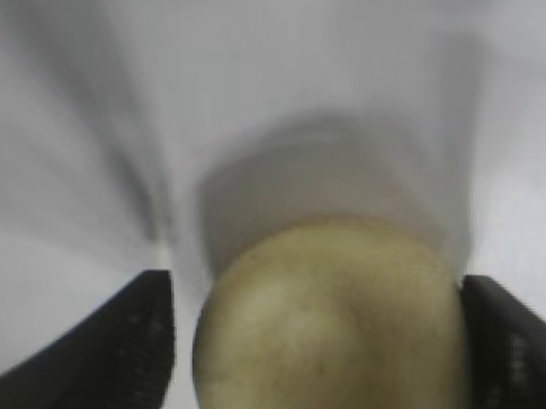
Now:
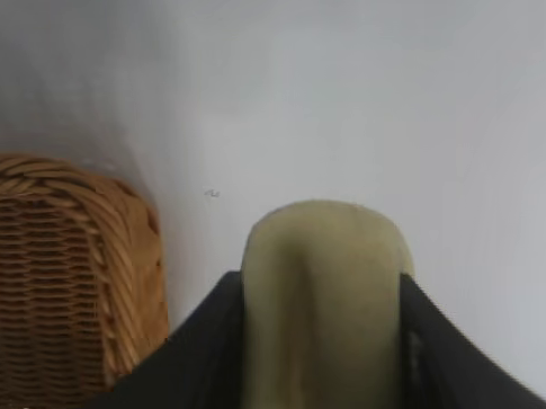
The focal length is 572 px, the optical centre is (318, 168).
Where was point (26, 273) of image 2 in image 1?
out of view
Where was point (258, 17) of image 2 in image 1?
out of view
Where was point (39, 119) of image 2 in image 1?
out of view
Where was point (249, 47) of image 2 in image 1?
out of view
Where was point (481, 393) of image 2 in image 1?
on the gripper
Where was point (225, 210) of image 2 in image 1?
out of view
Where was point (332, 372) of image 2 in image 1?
moved
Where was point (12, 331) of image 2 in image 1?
out of view
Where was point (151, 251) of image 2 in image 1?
out of view
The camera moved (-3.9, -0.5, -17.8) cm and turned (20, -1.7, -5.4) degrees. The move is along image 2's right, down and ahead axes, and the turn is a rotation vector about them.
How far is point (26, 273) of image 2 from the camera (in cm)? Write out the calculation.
Same point in image 1: out of view, so can't triangulate
Depth by eye ≈ 31.7 cm
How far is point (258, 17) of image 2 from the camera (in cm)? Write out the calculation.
Same point in image 1: out of view, so can't triangulate
Depth by eye ≈ 27.3 cm
